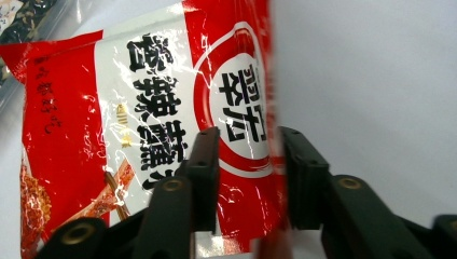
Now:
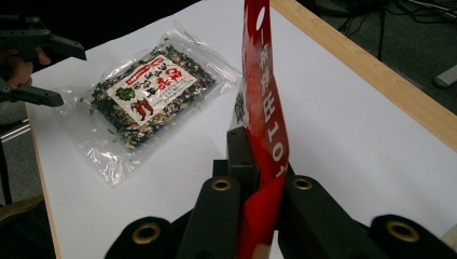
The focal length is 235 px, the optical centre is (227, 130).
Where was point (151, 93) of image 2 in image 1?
out of view
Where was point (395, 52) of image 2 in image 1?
out of view
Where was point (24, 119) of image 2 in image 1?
out of view
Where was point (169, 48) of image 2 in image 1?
out of view
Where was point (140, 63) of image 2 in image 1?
out of view
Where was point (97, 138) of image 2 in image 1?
out of view
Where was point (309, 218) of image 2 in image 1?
on the gripper
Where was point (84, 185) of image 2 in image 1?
out of view
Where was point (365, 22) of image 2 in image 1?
out of view
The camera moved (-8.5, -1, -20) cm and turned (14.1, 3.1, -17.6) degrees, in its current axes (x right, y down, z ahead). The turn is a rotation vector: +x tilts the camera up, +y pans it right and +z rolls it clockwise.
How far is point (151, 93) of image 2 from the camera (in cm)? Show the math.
Match in image 1: out of view, so can't triangulate
Estimated depth ≈ 38.5 cm
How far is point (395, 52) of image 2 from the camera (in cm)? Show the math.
Match in image 1: out of view, so can't triangulate
Estimated depth ≈ 130.4 cm
